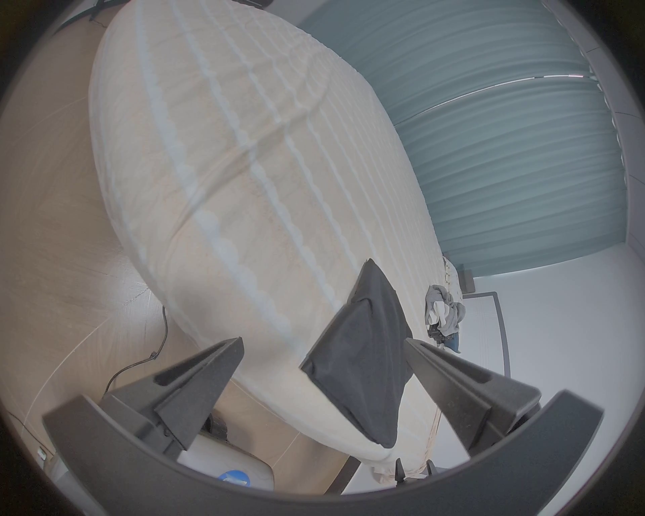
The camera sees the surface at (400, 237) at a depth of 48 centimeters.
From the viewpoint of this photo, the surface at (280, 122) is 21 centimeters away.
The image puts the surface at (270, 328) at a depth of 16 centimeters.
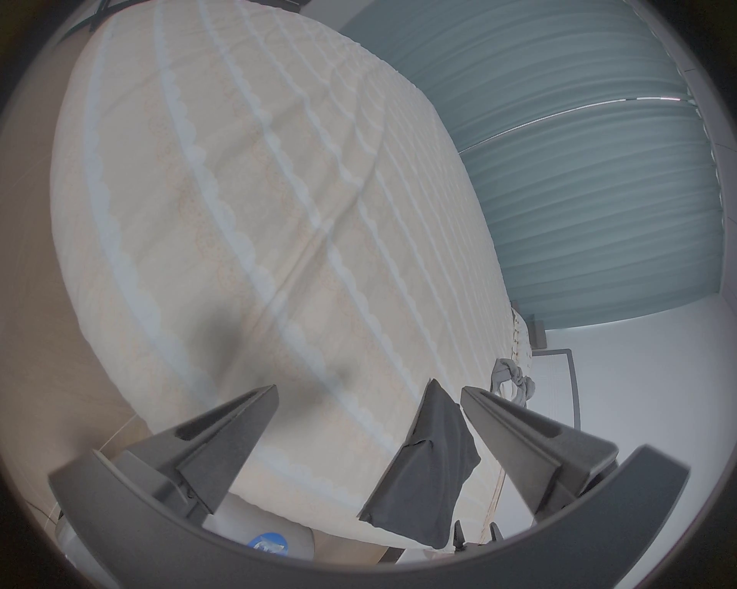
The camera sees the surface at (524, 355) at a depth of 101 centimeters.
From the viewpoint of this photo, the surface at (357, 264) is 21 centimeters away.
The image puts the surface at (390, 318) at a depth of 23 centimeters.
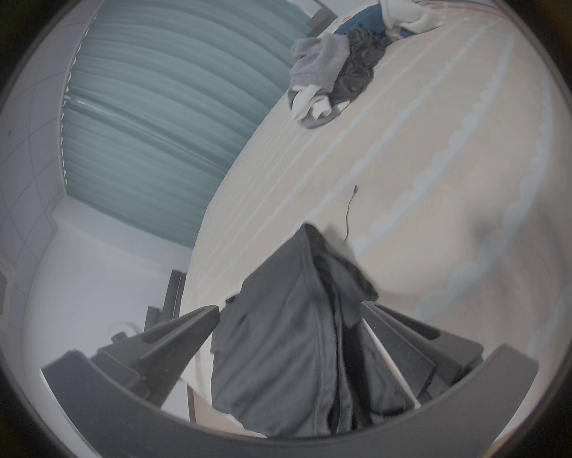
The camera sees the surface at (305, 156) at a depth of 27 centimeters.
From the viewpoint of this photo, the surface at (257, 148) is 67 centimeters away.
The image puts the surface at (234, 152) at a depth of 145 centimeters.
